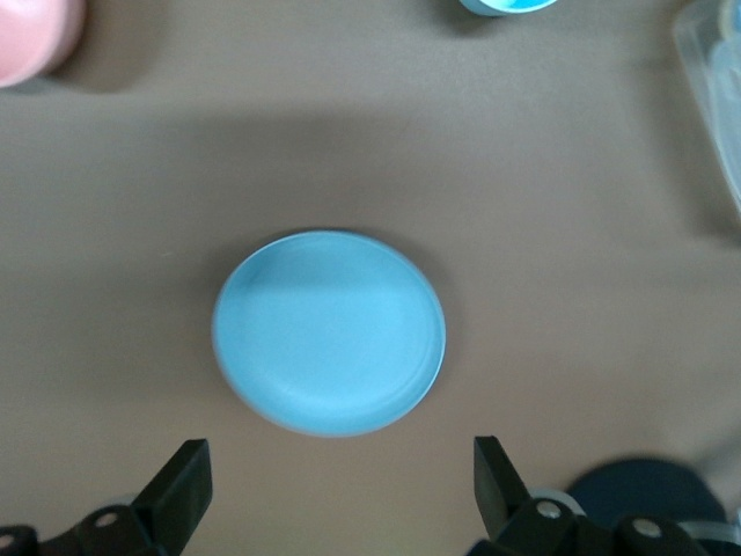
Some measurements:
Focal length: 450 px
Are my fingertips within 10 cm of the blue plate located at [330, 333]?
no
